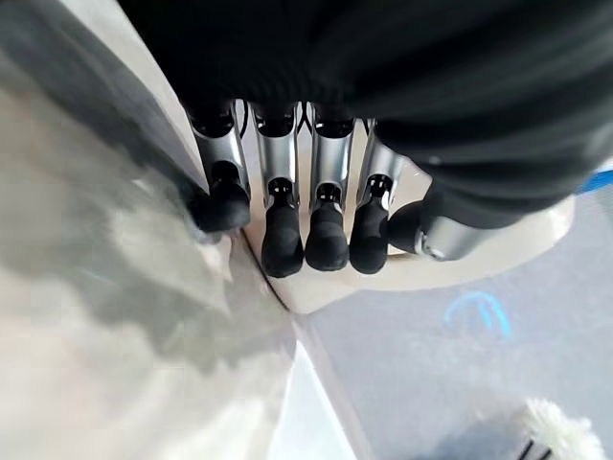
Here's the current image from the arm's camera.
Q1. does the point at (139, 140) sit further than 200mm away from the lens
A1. no

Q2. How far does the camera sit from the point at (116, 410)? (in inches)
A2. 2.4in

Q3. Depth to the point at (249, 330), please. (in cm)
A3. 14.1cm

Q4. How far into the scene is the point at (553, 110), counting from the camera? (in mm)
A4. 49mm

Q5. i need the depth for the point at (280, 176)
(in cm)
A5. 13.3cm

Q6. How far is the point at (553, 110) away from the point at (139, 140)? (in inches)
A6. 4.2in

